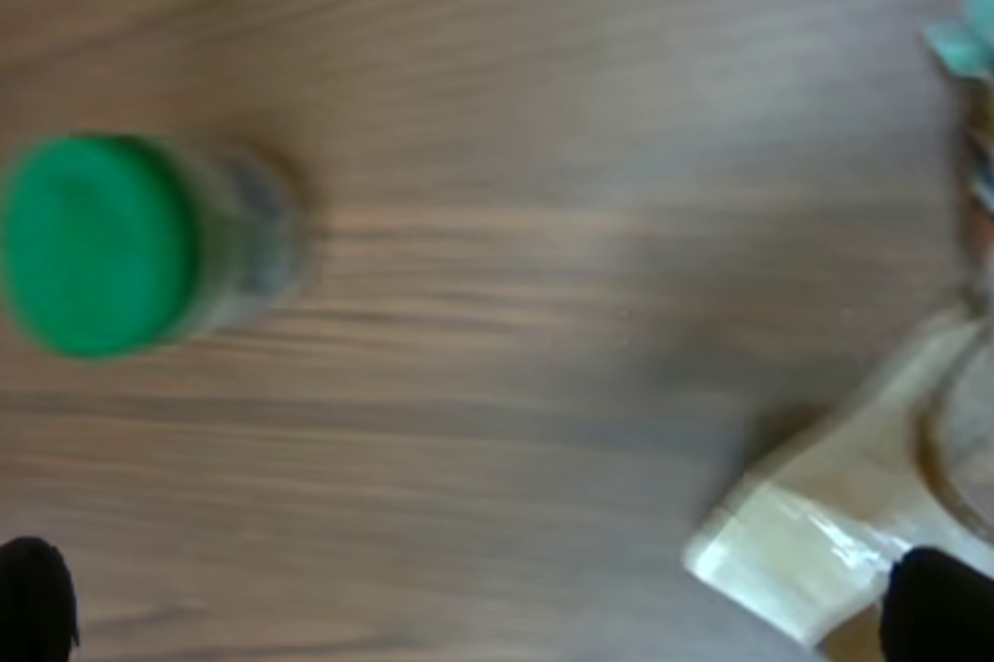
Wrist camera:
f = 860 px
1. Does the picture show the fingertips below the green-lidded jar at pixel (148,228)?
Yes
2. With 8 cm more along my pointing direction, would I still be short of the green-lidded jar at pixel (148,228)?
Yes
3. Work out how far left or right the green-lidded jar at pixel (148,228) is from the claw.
9.3 cm left
